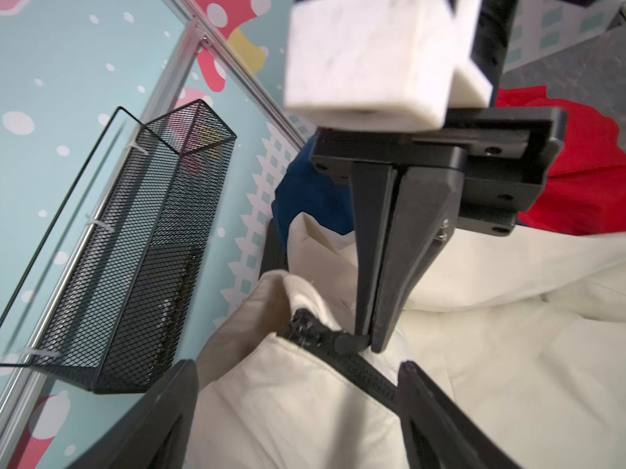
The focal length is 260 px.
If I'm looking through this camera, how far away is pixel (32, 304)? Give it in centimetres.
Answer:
Roughly 32.9 cm from the viewpoint.
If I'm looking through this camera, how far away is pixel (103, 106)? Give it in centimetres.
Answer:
I'd estimate 42.5 cm.
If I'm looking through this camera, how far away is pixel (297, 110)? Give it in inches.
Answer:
Maybe 2.3 in.
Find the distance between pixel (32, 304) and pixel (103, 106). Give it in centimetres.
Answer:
Best guess: 31.2 cm.
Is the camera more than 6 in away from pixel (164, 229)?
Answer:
Yep
